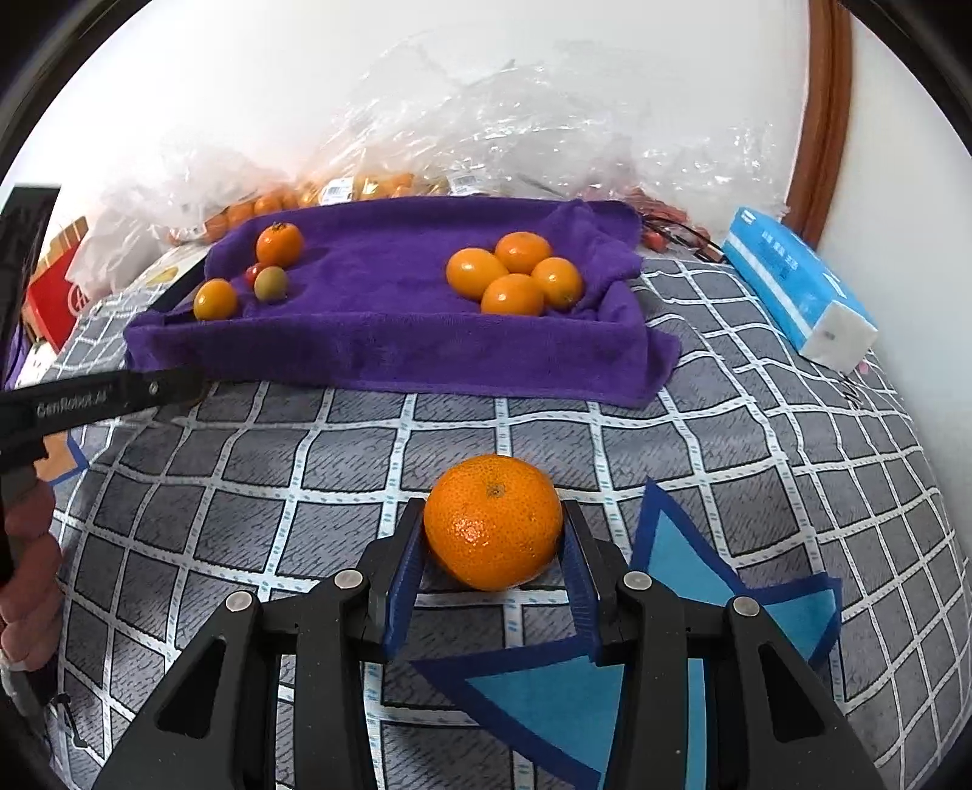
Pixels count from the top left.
**Question:** Would the mandarin at [491, 522] make it through a 2.7 inches-wide passage? Yes or no?
**Answer:** yes

**Question:** Which one's further back, the blue tissue pack at [796, 279] or the mandarin at [491, 522]?
**Answer:** blue tissue pack

**Question:** From this vantage point, how far off is the towel at [389, 341] in inches?
**Answer:** 6.2

